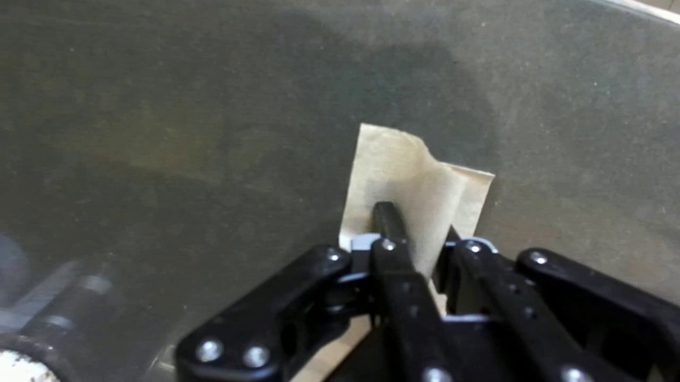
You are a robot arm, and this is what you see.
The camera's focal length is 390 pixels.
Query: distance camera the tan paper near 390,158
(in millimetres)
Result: Around 157 millimetres.
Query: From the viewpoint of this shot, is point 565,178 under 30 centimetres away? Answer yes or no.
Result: Yes.
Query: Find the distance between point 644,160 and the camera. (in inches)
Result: Roughly 6.4 inches from the viewpoint.
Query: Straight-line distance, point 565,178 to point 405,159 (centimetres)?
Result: roughly 7.0 centimetres
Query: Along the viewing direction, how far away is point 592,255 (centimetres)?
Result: It's roughly 17.9 centimetres from the lens.
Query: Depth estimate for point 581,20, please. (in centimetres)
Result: 14.4 centimetres.
